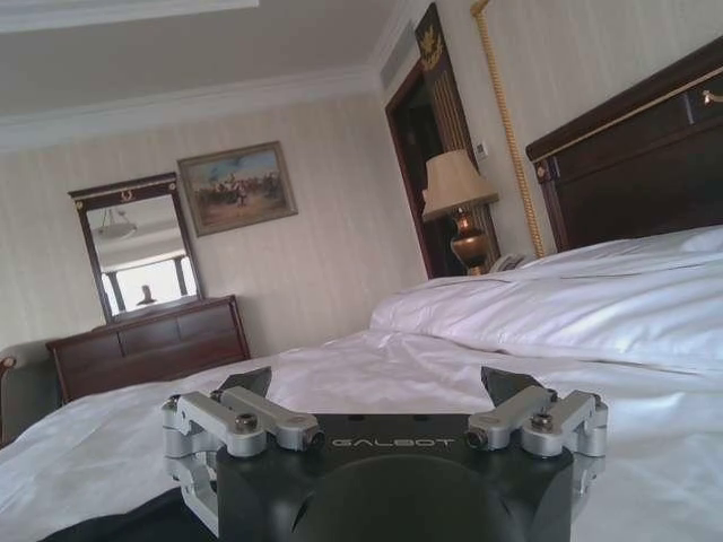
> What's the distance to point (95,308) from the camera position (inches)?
Approx. 126.1 inches.
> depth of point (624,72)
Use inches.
Approx. 61.8 inches.
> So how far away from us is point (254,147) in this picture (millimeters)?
Approx. 3518 millimeters.
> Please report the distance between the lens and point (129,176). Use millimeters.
Approx. 3304 millimeters.
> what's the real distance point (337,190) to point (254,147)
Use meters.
Approx. 0.737 meters.
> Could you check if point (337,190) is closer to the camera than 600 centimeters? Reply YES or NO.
YES.
